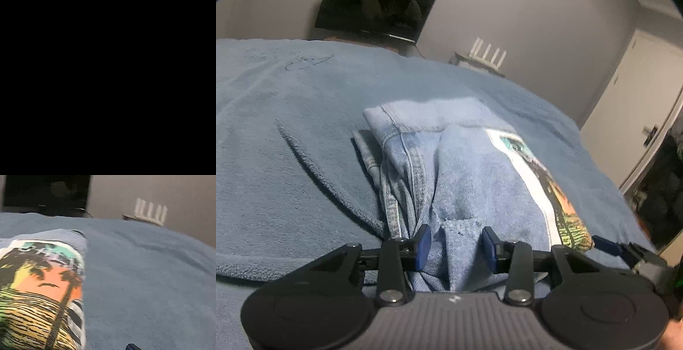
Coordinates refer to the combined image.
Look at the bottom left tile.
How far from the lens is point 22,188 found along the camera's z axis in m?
1.451

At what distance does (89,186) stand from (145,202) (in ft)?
1.726

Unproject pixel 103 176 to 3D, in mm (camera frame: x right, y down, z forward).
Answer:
(-13, -790, 1622)

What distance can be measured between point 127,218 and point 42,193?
783 mm

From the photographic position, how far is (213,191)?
1.671m

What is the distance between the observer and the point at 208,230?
1789 millimetres

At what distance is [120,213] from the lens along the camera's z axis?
1.724 metres

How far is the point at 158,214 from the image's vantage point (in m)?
1.740

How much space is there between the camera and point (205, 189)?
1.668m

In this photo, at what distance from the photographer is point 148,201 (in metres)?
1.703

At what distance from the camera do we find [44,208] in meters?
1.536

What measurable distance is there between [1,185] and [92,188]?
2.824 feet

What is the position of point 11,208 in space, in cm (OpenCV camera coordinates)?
(-82.7, -52.0, 150.9)

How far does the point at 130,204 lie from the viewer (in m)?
1.706

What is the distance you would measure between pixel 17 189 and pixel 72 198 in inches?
19.20

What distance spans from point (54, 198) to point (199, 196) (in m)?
1.366

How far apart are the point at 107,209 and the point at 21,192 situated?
2.528 ft

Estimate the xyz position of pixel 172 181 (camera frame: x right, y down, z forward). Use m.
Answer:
(0.633, -0.801, 1.650)
